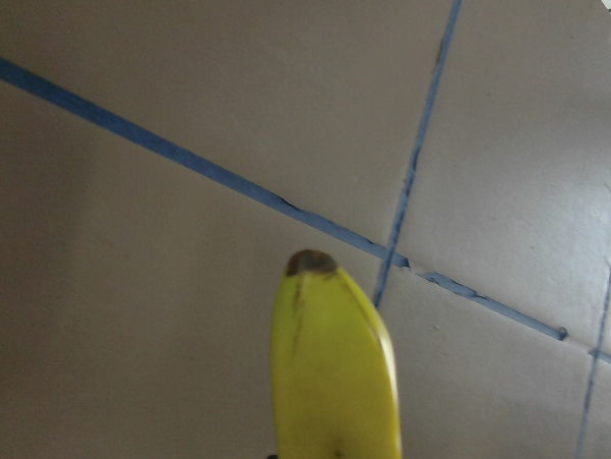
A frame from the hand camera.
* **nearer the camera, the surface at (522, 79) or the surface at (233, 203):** the surface at (233, 203)
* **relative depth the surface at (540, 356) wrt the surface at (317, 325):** 16.4 inches
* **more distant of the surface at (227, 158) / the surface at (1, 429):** the surface at (227, 158)
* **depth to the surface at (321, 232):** 13.9 inches
